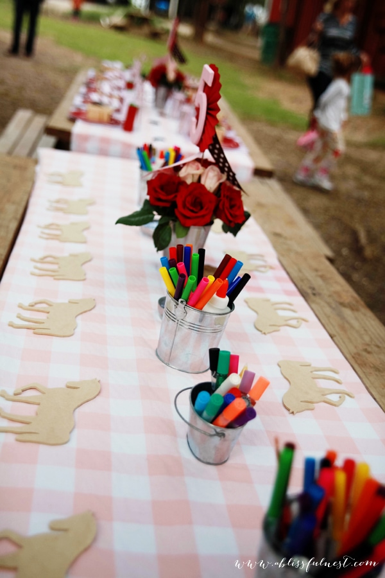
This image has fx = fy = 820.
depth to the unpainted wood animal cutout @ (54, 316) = 107.7 cm
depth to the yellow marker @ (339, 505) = 69.6 cm
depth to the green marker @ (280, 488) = 69.9 cm
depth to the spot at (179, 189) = 116.0 cm
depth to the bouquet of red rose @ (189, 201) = 114.9 cm
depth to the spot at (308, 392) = 103.6 cm
